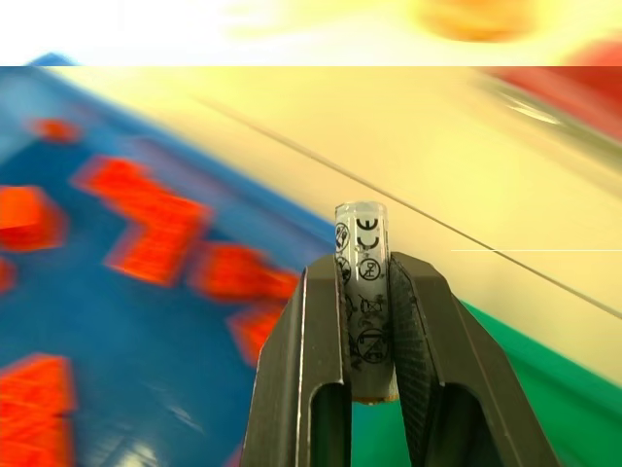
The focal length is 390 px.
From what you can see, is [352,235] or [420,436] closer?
[420,436]

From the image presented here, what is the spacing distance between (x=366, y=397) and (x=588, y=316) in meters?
0.189

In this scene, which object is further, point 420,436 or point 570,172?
point 570,172

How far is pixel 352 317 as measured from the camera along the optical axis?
0.282 feet

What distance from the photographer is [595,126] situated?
0.269 m

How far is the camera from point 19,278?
0.770 feet

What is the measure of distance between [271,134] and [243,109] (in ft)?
0.128

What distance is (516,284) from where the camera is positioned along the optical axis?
0.224 meters

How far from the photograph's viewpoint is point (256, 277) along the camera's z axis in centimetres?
21.9

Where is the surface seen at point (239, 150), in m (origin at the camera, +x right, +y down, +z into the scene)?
(-0.049, -0.061, 0.281)

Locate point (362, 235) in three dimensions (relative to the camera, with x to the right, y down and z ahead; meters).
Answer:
(0.013, 0.001, 0.091)

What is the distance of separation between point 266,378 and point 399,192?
0.720 feet

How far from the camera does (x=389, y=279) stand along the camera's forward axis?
0.090m

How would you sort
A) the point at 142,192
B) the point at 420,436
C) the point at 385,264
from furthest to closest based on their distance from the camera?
the point at 142,192, the point at 385,264, the point at 420,436

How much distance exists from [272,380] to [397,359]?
0.031m

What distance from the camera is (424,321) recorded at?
0.216ft

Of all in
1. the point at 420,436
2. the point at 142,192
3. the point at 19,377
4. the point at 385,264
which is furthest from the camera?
the point at 142,192

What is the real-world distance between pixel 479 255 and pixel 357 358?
18.1cm

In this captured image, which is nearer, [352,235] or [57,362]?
[352,235]

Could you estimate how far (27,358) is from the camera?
20.7cm

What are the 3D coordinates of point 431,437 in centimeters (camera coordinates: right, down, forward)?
(2.1, 3.4, 6.3)

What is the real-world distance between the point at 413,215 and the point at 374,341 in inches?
7.13

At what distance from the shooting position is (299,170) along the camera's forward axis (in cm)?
27.1
